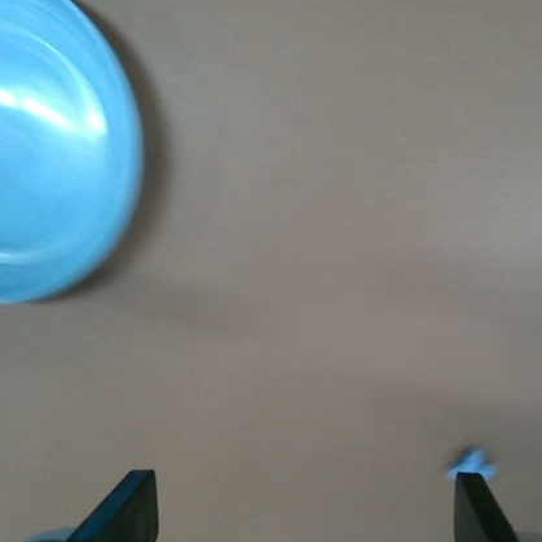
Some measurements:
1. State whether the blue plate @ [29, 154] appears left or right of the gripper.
left
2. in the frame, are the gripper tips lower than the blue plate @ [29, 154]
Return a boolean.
true
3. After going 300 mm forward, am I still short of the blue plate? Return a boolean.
false
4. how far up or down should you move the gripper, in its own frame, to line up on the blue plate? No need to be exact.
up 146 mm
